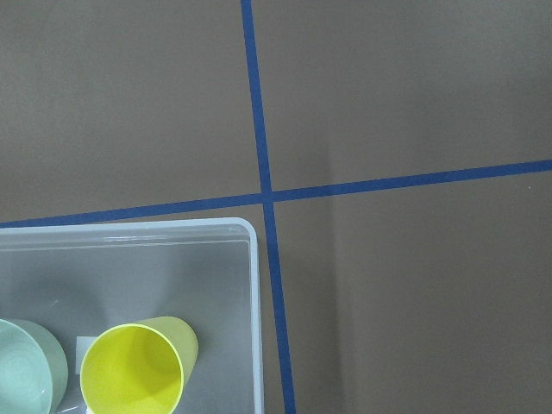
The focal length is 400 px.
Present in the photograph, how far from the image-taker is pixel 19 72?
0.398 m

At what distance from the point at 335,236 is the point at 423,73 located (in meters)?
0.174

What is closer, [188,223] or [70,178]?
[188,223]

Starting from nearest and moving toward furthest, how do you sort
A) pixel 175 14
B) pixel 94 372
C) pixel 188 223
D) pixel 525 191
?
pixel 188 223
pixel 94 372
pixel 525 191
pixel 175 14

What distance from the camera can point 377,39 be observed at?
1.246 feet

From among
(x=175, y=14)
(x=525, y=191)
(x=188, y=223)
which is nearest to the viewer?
(x=188, y=223)

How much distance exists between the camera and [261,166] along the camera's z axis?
0.379 meters

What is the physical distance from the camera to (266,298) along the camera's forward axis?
371 millimetres

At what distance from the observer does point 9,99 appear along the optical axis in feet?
1.304

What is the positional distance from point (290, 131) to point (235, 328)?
190mm

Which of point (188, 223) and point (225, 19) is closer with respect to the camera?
point (188, 223)

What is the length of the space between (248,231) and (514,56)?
0.302 metres

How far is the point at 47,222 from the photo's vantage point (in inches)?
15.26

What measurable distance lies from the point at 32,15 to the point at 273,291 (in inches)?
14.40

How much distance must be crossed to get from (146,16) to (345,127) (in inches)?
8.82

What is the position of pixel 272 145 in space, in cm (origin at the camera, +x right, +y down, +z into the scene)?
(-0.3, -6.1, 37.9)

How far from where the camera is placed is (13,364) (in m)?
0.379

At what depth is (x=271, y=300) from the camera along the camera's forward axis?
1.217 feet

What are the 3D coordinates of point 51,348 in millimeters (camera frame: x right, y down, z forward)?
(-207, 127, 367)

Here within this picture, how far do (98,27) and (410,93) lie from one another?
0.310m

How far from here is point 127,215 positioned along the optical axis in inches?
15.10

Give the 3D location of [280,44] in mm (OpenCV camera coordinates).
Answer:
(4, -158, 385)

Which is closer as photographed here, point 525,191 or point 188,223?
point 188,223
